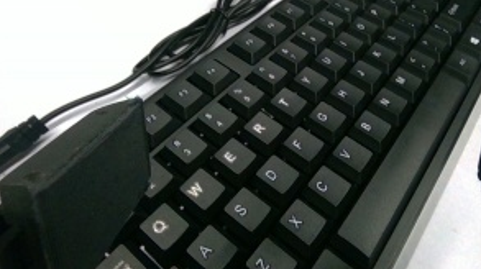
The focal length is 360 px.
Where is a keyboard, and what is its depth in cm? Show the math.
Pixel: (304, 125)
Edge pixels: (206, 55), (439, 172)
Span in pixels = √((439 − 206)² + (172 − 55)²) = 261 px
True span ≈ 12.9 cm
Distance from the camera = focal length × true span ÷ span in pixels = 360 × 12.9 ÷ 261 = 17.8 cm
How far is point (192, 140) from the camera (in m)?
0.154
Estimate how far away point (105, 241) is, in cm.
7.3
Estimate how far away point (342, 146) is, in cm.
15.8
